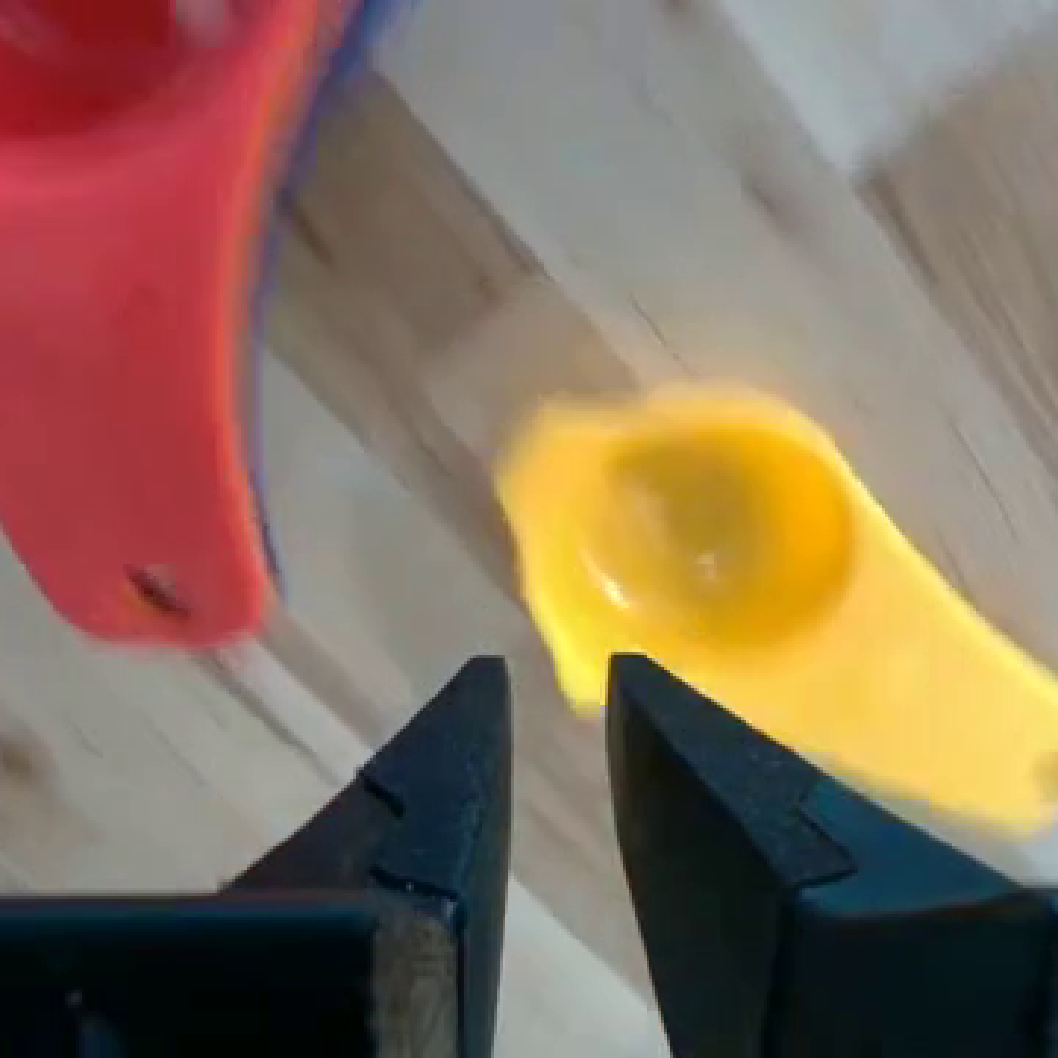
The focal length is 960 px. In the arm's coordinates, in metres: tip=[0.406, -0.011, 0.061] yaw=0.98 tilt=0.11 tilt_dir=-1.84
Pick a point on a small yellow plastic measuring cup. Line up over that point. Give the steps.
Small yellow plastic measuring cup: at (715, 556)
Spot straight below the gripper: (575, 530)
Error right in the image ≈ 0.024 m
Error up in the image ≈ -0.008 m
Image right, in the arm's axes = (cos(yaw), sin(yaw)) = (cos(0.98), sin(0.98)) = (0.557, 0.830)
Image up, in the arm's axes = (-sin(yaw), cos(yaw)) = (-0.830, 0.557)
Move = error right · image right + error up · image up = 0.024 · (0.557, 0.830) + (-0.008) · (-0.830, 0.557) = (0.020, 0.015) m
Goal = tip + move = (0.406, -0.011) + (0.020, 0.015) = (0.426, 0.004) m
Length of the move = √(0.020² + 0.015²) = 0.025 m
Lined up before the move (within 0.02 m)? 0.025 ≥ 0.02, so no
